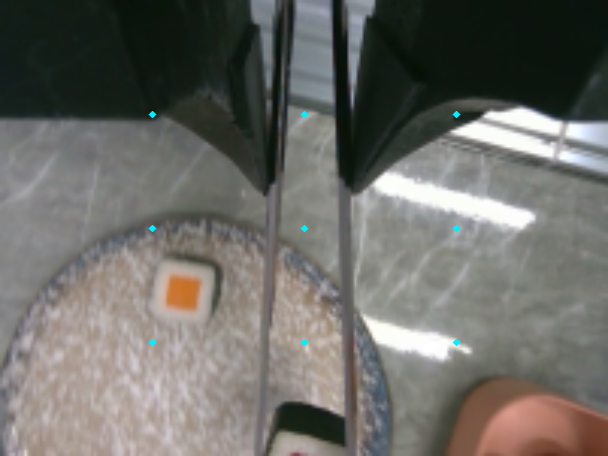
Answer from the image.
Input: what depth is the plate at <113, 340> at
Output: 0.267 m
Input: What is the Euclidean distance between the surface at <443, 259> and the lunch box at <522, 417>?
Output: 0.125 m
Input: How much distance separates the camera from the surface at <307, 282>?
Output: 0.259 m
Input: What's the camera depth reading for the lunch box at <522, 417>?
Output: 0.263 m
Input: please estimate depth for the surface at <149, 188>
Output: 0.280 m
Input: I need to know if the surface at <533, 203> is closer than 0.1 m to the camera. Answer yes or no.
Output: no
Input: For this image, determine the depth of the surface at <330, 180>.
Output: 0.278 m
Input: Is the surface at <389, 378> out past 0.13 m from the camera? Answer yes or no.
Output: yes
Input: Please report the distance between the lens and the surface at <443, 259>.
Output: 0.274 m
